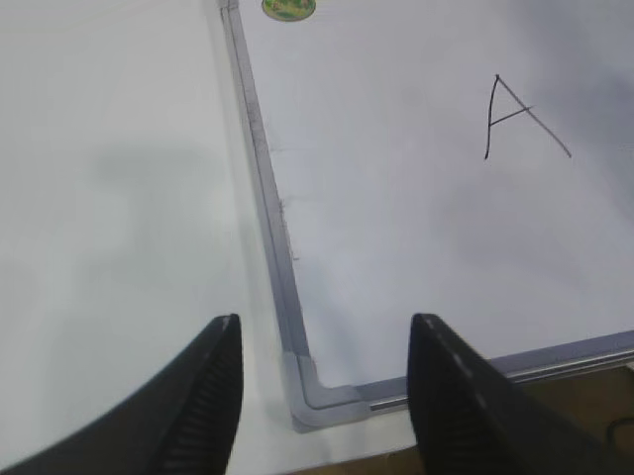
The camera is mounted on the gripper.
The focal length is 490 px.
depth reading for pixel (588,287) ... 348 millimeters
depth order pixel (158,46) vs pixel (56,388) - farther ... pixel (158,46)
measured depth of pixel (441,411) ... 94 millimeters
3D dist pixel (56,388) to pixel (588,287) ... 361 millimeters
